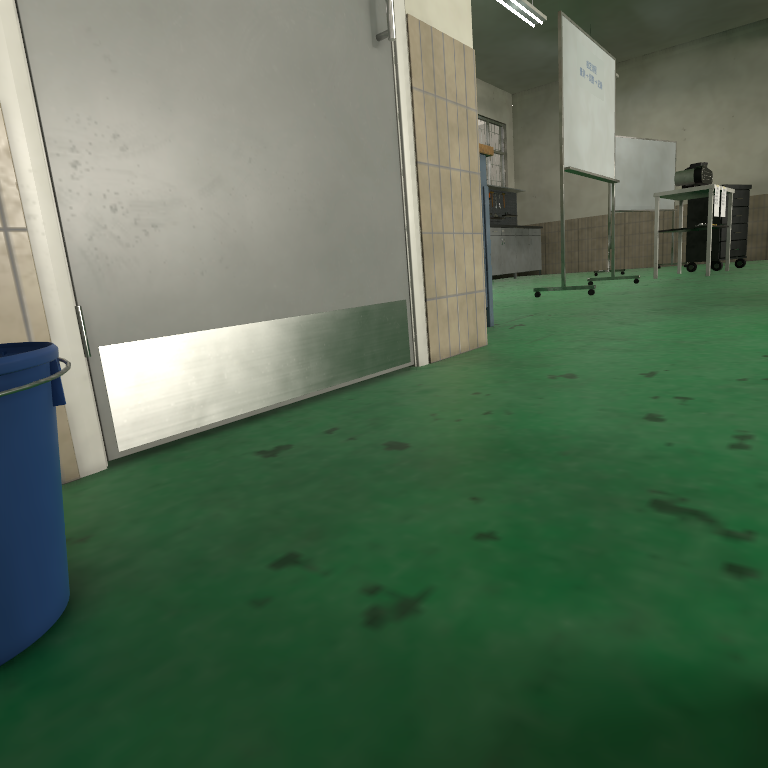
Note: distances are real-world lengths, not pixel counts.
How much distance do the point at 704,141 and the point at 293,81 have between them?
995.9 centimetres

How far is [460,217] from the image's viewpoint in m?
1.836

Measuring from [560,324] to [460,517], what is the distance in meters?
2.035

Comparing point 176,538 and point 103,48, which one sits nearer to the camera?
point 176,538

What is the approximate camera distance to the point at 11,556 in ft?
1.494

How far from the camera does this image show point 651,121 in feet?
30.262

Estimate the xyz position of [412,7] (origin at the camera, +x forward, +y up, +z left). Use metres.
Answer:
(1.566, 1.116, -0.085)

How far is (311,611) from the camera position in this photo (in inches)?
19.65

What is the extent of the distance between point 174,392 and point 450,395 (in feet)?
2.066

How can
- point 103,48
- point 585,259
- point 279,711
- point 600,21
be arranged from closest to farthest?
1. point 279,711
2. point 103,48
3. point 600,21
4. point 585,259

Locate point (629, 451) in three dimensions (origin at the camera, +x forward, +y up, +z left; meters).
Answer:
(0.833, -0.106, -0.387)

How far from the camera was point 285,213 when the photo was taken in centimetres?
126.4

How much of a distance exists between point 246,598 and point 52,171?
783 millimetres

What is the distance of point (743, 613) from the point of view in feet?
1.467

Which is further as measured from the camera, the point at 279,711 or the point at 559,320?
the point at 559,320

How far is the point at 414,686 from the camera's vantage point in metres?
0.399

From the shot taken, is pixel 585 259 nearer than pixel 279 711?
No

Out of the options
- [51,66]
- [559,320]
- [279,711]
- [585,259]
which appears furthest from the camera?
[585,259]

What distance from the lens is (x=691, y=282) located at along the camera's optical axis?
184.47 inches

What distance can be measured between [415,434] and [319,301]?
52.6 centimetres

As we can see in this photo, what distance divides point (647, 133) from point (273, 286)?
10309 mm

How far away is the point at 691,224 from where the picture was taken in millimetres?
6469

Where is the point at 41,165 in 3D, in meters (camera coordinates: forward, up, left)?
(0.852, 0.352, 0.552)
